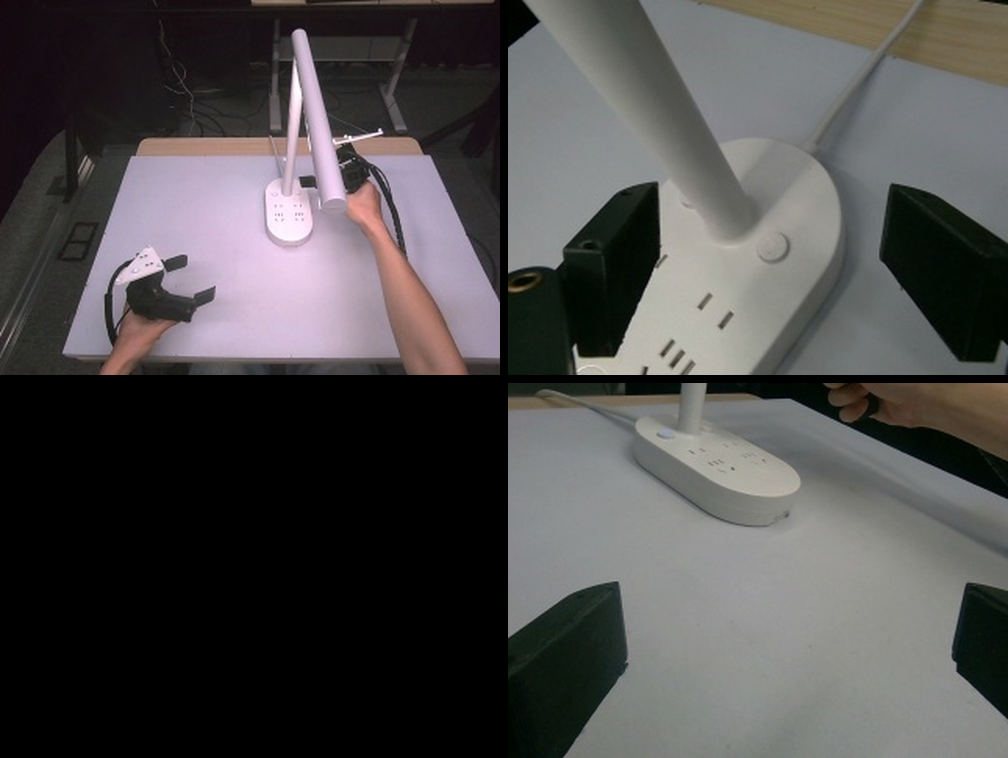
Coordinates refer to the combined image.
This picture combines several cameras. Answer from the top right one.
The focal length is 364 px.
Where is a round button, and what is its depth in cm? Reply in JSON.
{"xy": [774, 248], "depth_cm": 15.7}
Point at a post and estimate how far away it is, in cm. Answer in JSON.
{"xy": [657, 119], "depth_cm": 10.5}
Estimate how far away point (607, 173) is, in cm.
26.2
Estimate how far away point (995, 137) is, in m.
0.18
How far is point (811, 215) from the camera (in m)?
0.16
